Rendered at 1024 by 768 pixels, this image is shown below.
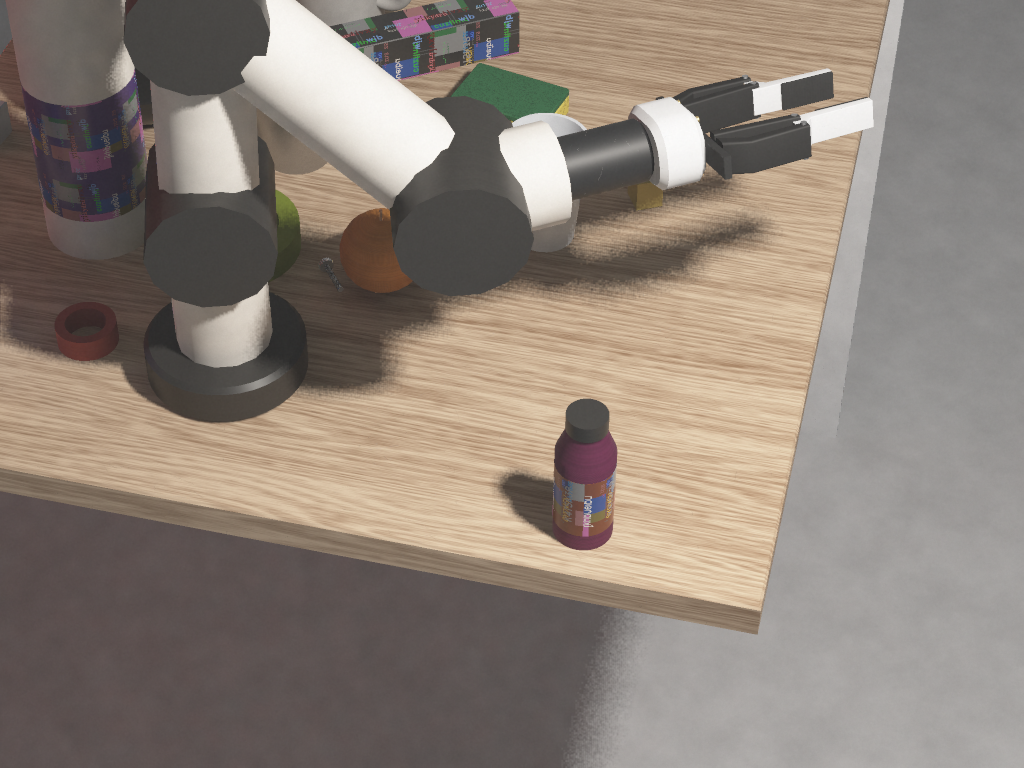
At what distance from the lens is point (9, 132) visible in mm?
1897

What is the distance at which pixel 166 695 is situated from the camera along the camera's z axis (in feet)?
7.901

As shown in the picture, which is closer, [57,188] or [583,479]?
[583,479]

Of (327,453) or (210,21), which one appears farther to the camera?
(327,453)

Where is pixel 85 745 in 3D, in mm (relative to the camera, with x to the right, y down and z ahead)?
(-457, 388, 2359)

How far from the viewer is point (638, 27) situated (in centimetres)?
202.0

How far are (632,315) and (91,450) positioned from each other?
434 millimetres

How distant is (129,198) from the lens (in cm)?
175.6

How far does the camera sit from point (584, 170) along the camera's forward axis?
4.926ft

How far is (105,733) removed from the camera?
237.1cm

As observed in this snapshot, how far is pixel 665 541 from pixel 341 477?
0.242m

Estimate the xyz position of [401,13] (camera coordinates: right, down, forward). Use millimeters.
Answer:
(-98, -329, 1955)

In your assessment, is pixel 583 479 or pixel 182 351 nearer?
pixel 583 479

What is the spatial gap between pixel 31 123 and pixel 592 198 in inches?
18.22

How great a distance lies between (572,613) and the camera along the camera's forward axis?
8.188 ft

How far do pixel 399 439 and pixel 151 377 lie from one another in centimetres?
19.4

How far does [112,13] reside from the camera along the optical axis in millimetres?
1643
